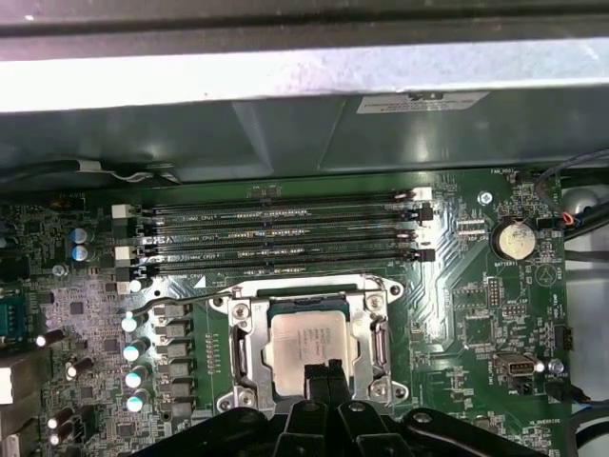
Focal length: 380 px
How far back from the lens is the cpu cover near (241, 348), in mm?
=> Roughly 196 millimeters.
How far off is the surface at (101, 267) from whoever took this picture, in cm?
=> 20 centimeters.
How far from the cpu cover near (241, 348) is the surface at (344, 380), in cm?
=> About 7 centimeters apart.
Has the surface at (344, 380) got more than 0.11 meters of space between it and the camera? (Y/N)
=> Y
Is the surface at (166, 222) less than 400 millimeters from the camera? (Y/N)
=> Y
